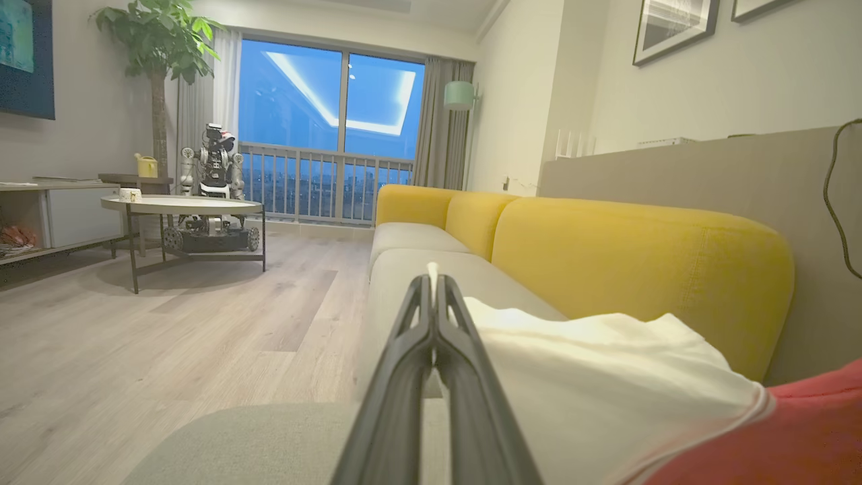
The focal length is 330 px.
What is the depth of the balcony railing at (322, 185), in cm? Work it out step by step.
True size ≈ 72.9 cm
Endpoints: (318, 220), (326, 151)
Apparent size = √((326 − 318)² + (220 − 151)²) = 69 px
Depth = focal length × true size ÷ apparent size = 330 × 72.9 ÷ 69 = 348.7 cm
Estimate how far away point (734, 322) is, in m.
0.614
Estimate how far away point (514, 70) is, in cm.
231.0
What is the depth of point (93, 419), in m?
0.785
